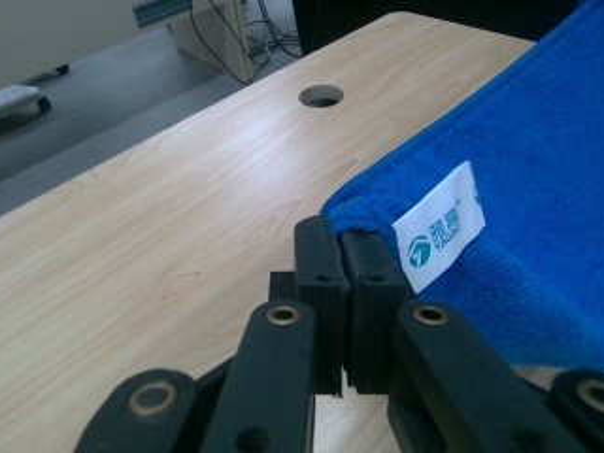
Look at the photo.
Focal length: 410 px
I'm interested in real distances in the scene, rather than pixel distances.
The estimated distance from pixel (310, 93) to pixel (17, 367) is 14.5 in.
Pixel (310, 93) is at a depth of 18.1 in.
Comparing how far pixel (17, 367) and pixel (53, 48) are from the camera, the farther is pixel (53, 48).
